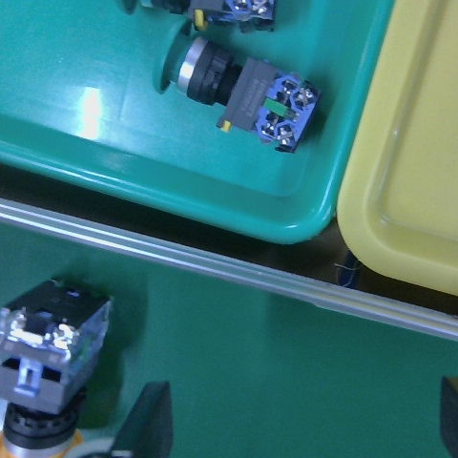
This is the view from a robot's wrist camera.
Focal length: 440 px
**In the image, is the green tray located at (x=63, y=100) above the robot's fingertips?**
yes

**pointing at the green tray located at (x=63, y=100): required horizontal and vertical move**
4.9in left, then 4.7in up

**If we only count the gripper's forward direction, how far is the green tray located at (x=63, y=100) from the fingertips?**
3.8in

